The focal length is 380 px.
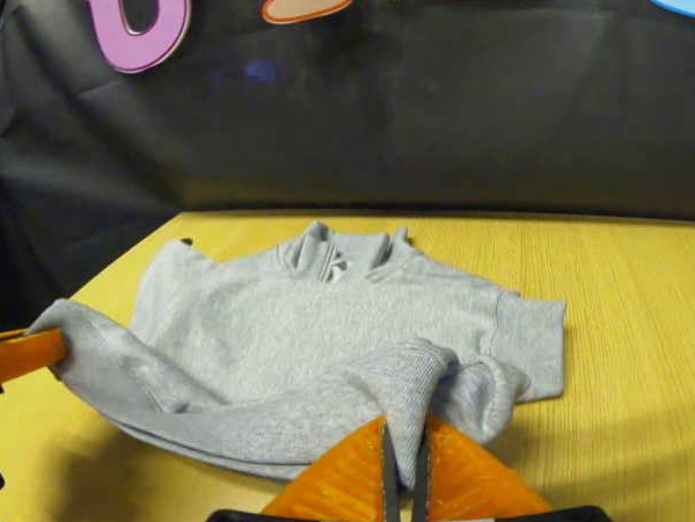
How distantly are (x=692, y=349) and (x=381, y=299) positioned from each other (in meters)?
0.301

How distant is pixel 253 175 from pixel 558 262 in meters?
0.467

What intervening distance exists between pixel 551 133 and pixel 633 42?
0.193 meters

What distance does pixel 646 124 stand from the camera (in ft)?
1.096

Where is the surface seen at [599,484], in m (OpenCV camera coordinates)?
(0.148, 0.160, 0.151)

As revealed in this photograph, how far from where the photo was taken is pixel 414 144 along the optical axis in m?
0.467

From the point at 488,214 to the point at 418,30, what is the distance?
0.305 meters

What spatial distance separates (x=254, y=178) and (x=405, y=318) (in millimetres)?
386

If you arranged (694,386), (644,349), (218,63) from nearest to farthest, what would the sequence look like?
(694,386) → (644,349) → (218,63)

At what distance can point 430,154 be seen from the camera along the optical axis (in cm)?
46.9

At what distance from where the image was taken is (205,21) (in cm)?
41.3

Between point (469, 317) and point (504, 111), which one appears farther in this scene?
point (504, 111)

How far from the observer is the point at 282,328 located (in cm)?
34.0

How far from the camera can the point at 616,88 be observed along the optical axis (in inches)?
12.85

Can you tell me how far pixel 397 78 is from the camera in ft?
1.370

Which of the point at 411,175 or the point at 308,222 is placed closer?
the point at 411,175

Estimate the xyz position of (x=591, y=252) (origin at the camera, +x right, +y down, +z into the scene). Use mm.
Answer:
(297, -13, 386)

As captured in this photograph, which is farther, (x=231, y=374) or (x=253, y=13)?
(x=253, y=13)

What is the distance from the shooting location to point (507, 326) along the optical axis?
281 millimetres

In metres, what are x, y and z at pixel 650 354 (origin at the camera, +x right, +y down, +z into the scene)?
(0.252, 0.092, 0.229)

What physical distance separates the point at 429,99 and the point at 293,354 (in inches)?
14.61

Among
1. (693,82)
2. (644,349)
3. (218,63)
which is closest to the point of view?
(644,349)

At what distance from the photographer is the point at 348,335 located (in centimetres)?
31.7
